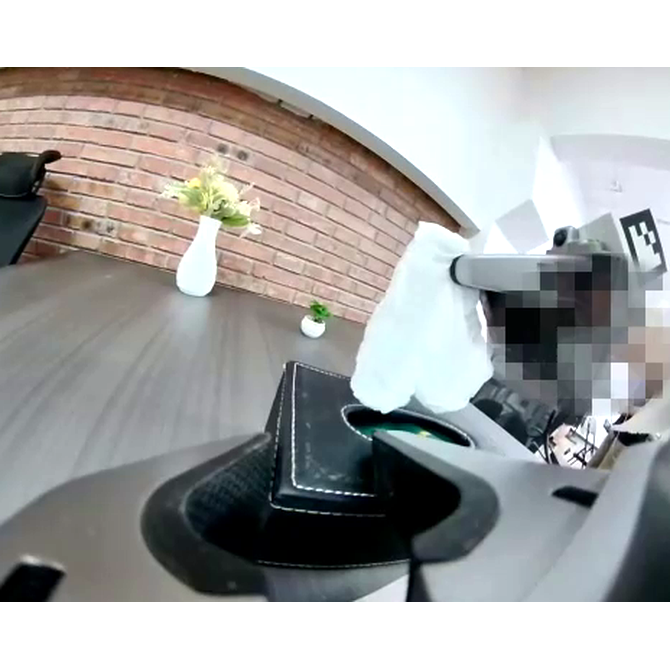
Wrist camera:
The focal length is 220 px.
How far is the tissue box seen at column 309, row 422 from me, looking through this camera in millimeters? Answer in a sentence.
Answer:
From the look of it, the tissue box seen at column 309, row 422 is 119 millimetres from the camera.
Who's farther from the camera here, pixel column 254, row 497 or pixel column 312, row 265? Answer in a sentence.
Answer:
Of pixel column 254, row 497 and pixel column 312, row 265, the one farther from the camera is pixel column 312, row 265.
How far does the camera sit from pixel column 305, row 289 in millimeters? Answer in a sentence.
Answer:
The camera is separated from pixel column 305, row 289 by 845 millimetres.
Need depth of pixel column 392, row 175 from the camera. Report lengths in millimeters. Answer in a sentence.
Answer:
The distance from the camera to pixel column 392, row 175 is 786 millimetres.
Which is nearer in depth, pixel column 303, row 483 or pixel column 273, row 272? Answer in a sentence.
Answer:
In this photo, of pixel column 303, row 483 and pixel column 273, row 272, the one closer to the camera is pixel column 303, row 483.
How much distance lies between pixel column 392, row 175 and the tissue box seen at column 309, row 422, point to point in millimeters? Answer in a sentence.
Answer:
As the crow flies, pixel column 392, row 175 to the tissue box seen at column 309, row 422 is 1016 millimetres.
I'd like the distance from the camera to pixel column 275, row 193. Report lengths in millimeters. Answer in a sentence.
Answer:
Measured from the camera, pixel column 275, row 193 is 656 millimetres away.
